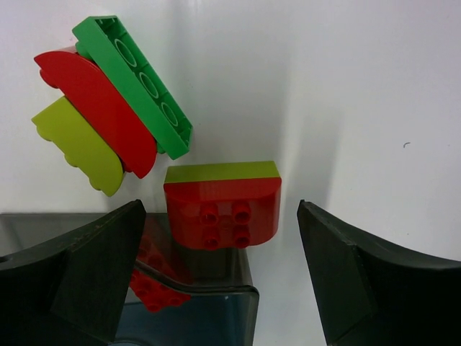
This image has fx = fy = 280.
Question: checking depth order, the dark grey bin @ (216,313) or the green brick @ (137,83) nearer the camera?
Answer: The green brick

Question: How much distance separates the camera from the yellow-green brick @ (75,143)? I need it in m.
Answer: Around 0.125m

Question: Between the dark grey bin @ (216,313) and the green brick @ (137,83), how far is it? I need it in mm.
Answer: Around 168mm

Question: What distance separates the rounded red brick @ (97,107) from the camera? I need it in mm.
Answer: Around 117mm

